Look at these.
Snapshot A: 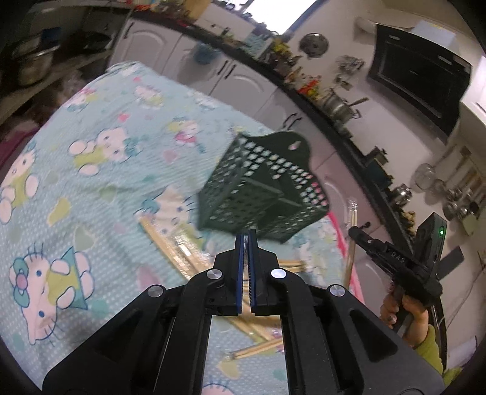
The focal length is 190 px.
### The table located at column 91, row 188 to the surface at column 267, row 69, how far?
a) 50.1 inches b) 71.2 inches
b)

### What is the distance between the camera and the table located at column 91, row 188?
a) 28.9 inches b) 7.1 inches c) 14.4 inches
b)

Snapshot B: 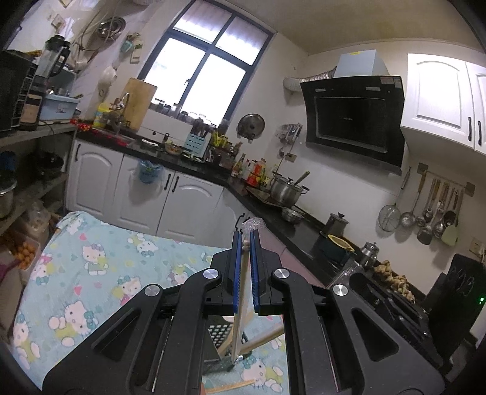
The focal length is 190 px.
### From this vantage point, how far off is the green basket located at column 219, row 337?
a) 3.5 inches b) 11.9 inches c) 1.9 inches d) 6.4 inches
b)

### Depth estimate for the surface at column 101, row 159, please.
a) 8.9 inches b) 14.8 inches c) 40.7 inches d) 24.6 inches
c)

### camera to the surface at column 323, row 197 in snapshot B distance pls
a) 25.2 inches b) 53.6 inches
b)

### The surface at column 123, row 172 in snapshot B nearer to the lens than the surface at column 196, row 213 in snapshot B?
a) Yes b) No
a)

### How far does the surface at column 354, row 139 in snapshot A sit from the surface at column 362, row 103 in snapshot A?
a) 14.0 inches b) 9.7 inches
a)

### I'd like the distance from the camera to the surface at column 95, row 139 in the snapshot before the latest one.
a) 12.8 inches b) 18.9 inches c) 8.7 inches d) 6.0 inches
c)

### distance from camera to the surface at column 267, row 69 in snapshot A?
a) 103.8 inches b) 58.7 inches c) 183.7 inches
b)

